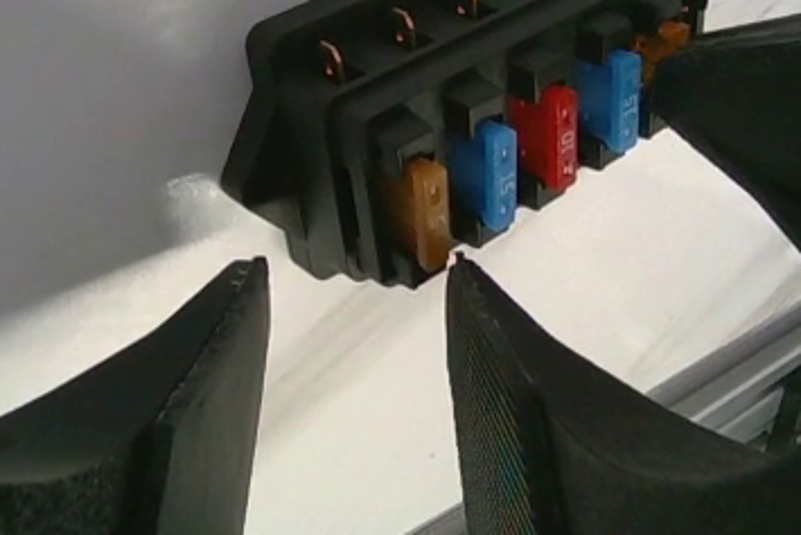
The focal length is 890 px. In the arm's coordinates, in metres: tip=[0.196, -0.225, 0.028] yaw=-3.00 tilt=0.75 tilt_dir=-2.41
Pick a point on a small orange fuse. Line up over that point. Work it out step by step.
Small orange fuse: at (675, 34)
Spot straight below the gripper: (268, 228)
Error right in the picture: about 0.079 m
Error up in the picture: about 0.027 m
Picture right, in the arm's axes = (cos(yaw), sin(yaw)) = (cos(-3.00), sin(-3.00)) = (-0.990, -0.141)
Picture up, in the arm's axes = (-sin(yaw), cos(yaw)) = (0.141, -0.990)
Move = error right * picture right + error up * picture up = 0.079 * (-0.990, -0.141) + 0.027 * (0.141, -0.990) = (-0.074, -0.038) m
Target = tip + move = (0.196, -0.225) + (-0.074, -0.038) = (0.122, -0.263) m
Length of the move = sqrt((-0.074)^2 + (-0.038)^2) = 0.083 m
Lined up before moving (within 0.02 m)? 0.083 >= 0.02, so no
